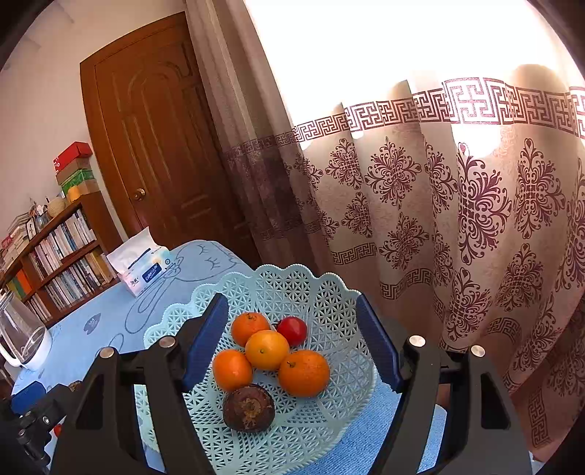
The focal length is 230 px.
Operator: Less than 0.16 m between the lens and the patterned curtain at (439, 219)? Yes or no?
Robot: No.
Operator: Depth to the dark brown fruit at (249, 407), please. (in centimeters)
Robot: 12.8 cm.
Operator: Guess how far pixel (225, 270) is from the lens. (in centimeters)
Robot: 37.6 cm.
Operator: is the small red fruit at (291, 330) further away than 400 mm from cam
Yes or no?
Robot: No.
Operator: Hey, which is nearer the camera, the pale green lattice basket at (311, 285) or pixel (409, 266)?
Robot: The pale green lattice basket at (311, 285).
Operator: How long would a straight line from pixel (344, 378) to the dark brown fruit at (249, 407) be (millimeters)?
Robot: 74 mm.
